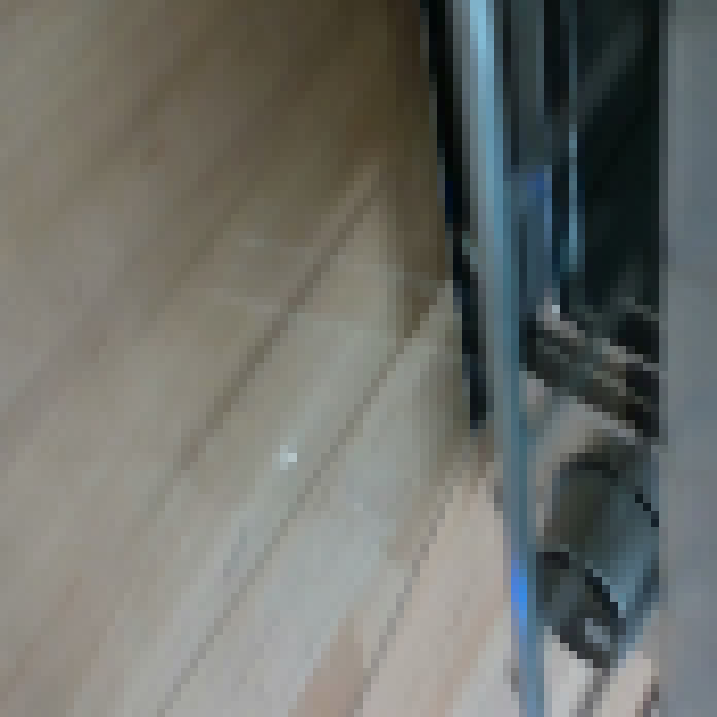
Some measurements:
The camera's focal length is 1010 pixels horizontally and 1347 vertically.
Which is at less depth: point (4, 399) or point (646, 523)?

point (4, 399)

Work out how far point (473, 712) is from the camera's viewpoint. Give it in mm.

around 355 millimeters

Which of the two, point (374, 515) or point (20, 597), is further from the camera?

point (374, 515)

What's the camera's distance to point (218, 399)? Give it in mm.

around 201 millimeters

Looking at this photo, what's the depth of point (160, 688)? Give it in mm.

around 207 millimeters

